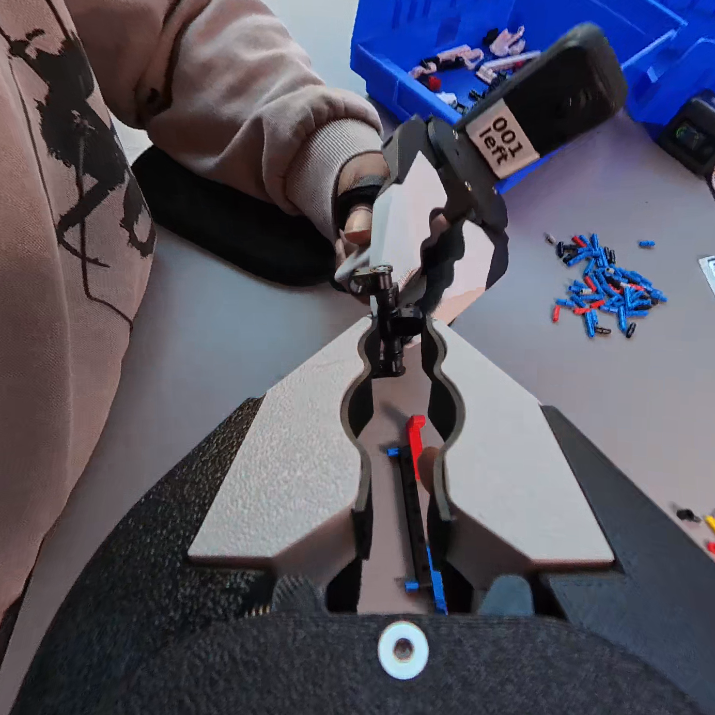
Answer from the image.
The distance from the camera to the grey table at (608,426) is 0.304 m.
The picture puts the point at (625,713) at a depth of 0.041 m.
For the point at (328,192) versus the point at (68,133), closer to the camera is the point at (68,133).
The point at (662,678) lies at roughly 0.043 m from the camera.
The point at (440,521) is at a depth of 0.072 m.
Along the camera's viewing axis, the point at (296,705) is 0.046 m out.
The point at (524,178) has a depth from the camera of 0.419 m.
